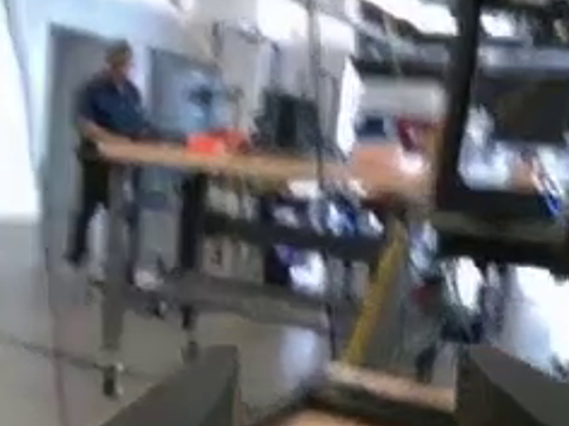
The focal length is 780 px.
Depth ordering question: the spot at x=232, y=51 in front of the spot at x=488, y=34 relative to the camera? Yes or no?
No
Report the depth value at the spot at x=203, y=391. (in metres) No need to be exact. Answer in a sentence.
The scene depth at the spot at x=203, y=391 is 0.1 m.
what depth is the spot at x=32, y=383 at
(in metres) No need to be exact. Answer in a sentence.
The image puts the spot at x=32, y=383 at a depth of 3.3 m.
